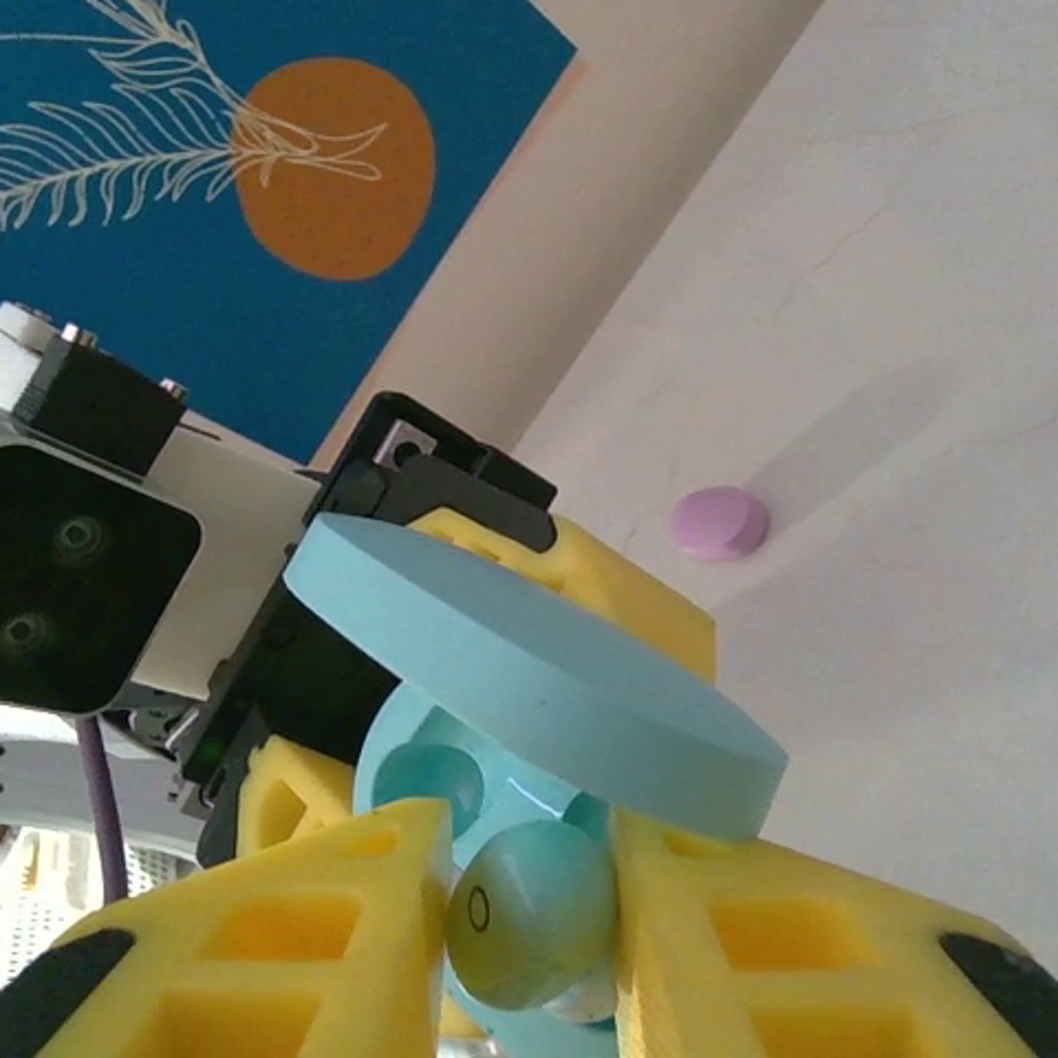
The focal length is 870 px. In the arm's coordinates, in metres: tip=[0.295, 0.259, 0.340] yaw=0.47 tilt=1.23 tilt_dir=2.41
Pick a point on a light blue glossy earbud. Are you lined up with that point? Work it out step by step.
Light blue glossy earbud: at (532, 915)
Where the gripper would land if lowered straight down: (567, 849)
Error right in the image ≈ 0.008 m, ignoring height (the point only appears left of the landing spot because of the viewpoint)
Error up in the image ≈ -0.010 m
Image right, in the arm's axes = (cos(yaw), sin(yaw)) = (cos(0.47), sin(0.47)) = (0.892, 0.453)
Image up, in the arm's axes = (-sin(yaw), cos(yaw)) = (-0.453, 0.892)
Move = error right × image right + error up × image up = 0.008 × (0.892, 0.453) + (-0.010) × (-0.453, 0.892) = (0.012, -0.005) m
Goal = tip + move = (0.295, 0.259) + (0.012, -0.005) = (0.307, 0.254) m
Distance to move = √(0.012² + (-0.005)²) = 0.013 m
Lined up (within 0.02 m)? 0.013 < 0.02, so yes
